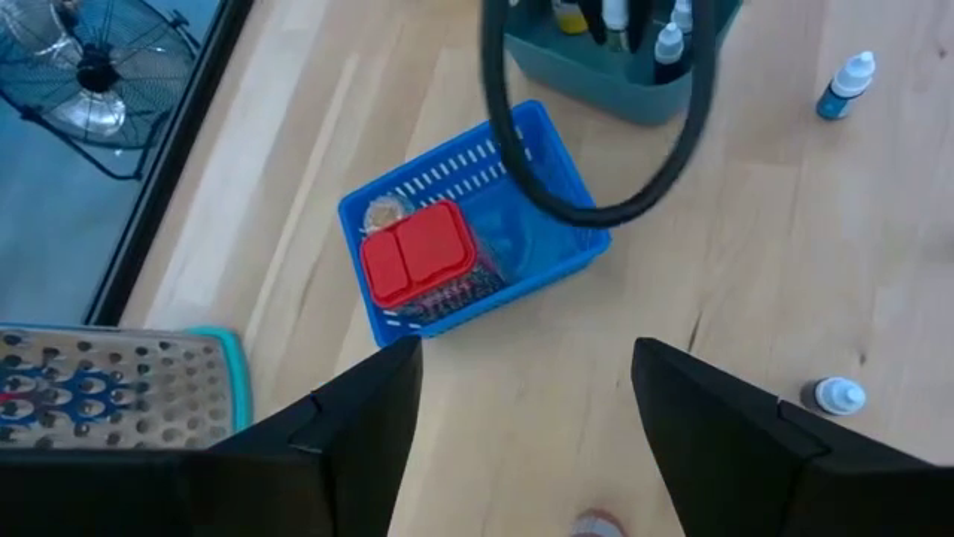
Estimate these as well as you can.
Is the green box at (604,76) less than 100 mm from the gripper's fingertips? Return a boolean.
False
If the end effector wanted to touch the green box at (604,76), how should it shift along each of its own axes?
65 mm right, 68 mm up and 225 mm forward
